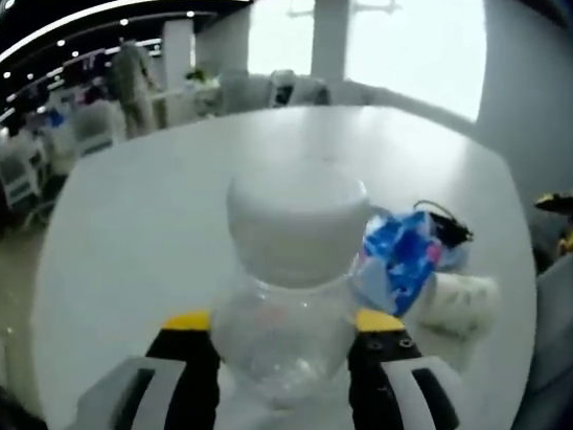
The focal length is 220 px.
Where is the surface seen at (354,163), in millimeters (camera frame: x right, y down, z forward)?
(164, -123, 506)

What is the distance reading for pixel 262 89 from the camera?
1.60 m

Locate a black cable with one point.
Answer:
[441,220]

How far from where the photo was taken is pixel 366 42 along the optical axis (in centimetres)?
200.7

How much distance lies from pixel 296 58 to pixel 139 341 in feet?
12.68

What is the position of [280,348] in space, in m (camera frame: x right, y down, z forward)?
(-0.002, 0.051, 0.073)

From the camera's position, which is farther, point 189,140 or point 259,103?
point 259,103

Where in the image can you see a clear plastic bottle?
[285, 307]

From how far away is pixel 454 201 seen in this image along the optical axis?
40.2 centimetres

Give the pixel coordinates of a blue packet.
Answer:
(403,254)

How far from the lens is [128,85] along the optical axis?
4.978 ft

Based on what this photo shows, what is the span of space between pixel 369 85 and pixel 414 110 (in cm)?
65.8

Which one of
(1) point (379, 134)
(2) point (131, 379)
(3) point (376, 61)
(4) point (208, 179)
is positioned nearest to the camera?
(2) point (131, 379)

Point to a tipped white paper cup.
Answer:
[464, 302]

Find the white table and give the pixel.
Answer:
[144,223]

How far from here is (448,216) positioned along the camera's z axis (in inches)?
13.91

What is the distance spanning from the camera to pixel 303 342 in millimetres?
73

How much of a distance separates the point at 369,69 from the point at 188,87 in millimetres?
2558

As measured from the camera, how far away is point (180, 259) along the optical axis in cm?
24.4

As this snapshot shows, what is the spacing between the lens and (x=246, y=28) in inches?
129.77

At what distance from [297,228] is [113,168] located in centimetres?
63.2

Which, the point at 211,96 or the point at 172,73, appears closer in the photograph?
the point at 211,96
